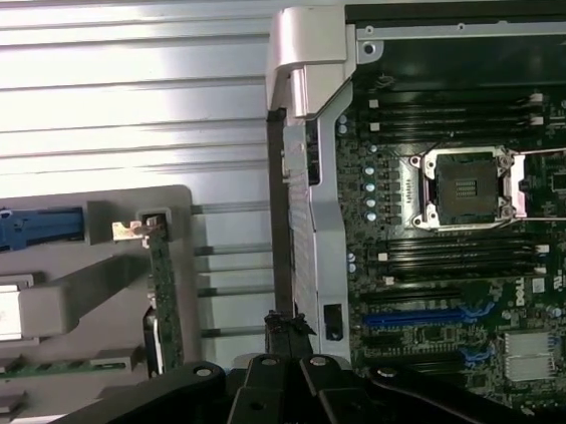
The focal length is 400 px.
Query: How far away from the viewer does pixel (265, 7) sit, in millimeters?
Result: approx. 367 millimeters
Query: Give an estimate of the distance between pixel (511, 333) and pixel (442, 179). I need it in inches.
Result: approx. 6.3 inches
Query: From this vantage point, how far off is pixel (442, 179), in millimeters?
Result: approx. 365 millimeters
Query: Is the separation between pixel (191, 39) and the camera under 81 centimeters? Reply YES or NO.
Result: YES
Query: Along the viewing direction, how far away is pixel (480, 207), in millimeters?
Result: approx. 368 millimeters
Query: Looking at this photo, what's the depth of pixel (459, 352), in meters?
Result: approx. 0.374 meters
